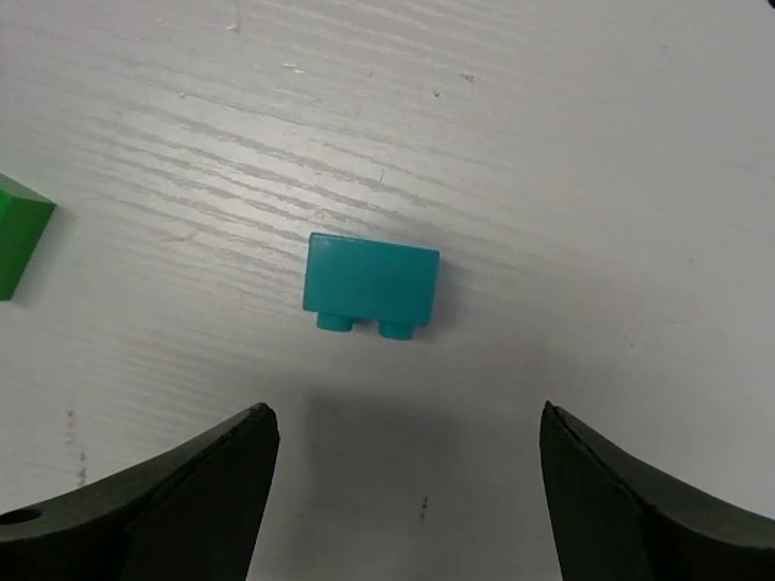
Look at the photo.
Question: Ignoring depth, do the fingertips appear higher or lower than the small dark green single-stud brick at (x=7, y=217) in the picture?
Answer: Lower.

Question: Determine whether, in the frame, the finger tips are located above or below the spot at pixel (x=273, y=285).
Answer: Below.

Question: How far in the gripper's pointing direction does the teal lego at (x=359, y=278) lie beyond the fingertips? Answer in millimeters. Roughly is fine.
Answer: 22 mm.

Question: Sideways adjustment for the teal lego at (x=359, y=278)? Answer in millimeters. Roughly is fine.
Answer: Left: 12 mm.

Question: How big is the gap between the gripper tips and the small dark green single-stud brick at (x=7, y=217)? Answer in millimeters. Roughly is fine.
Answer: 114 mm.

